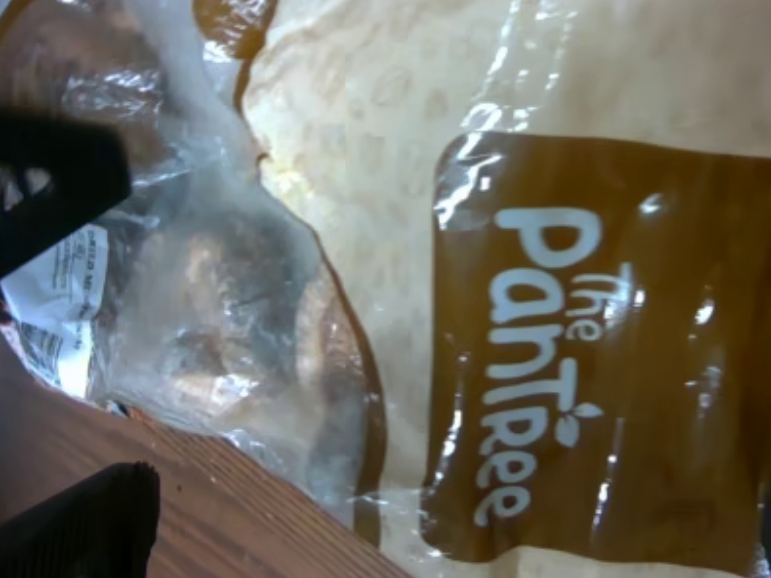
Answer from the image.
Tell me the along-axis distance from the gripper's tips to the white barcode sticker at [51, 289]. Measure in meters. Just the number.
Answer: 0.064
Is the snack bag at [629, 129] sitting left or right of the fingertips?
Answer: right
Which way should the end effector shift to line up with the white barcode sticker at [51, 289], left or right?
Answer: left
how far do I still have to push forward to be even with the snack bag at [629, 129]
Measure in meters. Just the number.
Answer: 0.009
by how far is the white barcode sticker at [51, 289] above or below the gripper axis in the wrist cam image
Measure in meters.
Answer: up by 0.003
